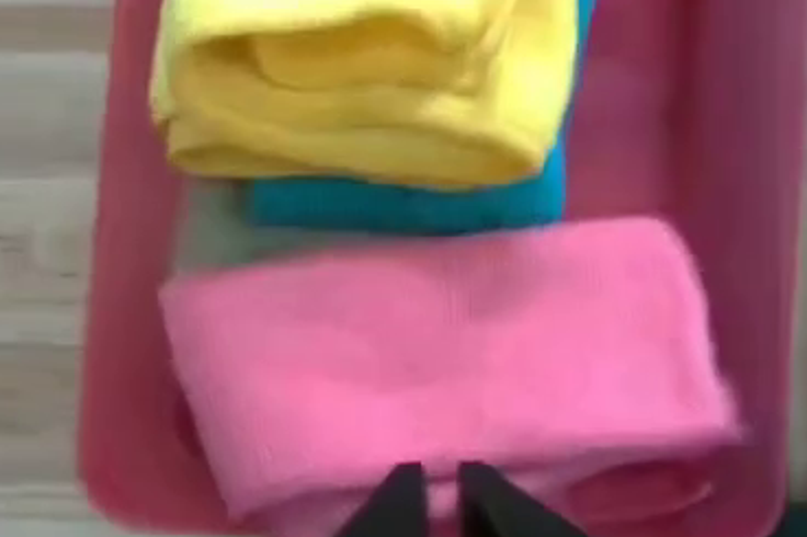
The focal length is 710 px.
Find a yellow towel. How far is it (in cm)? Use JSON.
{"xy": [376, 75], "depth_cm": 17.0}
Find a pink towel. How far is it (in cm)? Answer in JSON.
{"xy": [503, 347], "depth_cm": 18.4}
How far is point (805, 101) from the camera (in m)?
0.268
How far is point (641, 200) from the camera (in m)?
0.259
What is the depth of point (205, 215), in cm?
24.1
